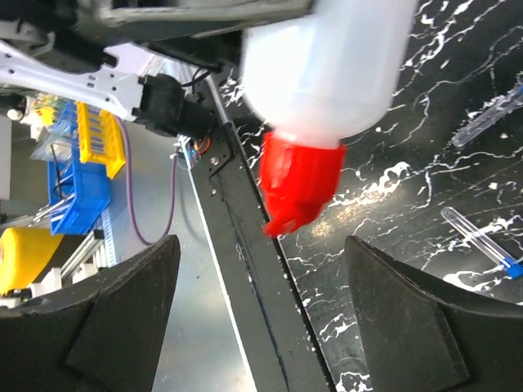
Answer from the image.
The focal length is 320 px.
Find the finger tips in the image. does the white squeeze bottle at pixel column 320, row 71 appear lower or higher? higher
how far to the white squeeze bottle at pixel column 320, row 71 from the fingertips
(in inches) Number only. 3.1
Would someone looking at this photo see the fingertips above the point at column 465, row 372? yes
